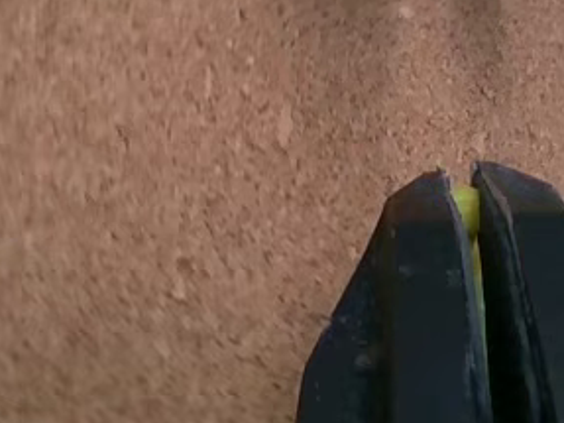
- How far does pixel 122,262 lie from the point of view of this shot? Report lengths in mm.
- 137 millimeters
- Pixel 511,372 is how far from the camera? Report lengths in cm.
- 6.8 centimeters
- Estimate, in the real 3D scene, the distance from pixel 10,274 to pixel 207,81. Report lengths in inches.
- 2.0 inches
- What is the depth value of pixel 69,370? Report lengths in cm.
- 13.0 centimeters
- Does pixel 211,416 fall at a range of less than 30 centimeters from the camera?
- yes
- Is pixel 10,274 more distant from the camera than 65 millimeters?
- yes
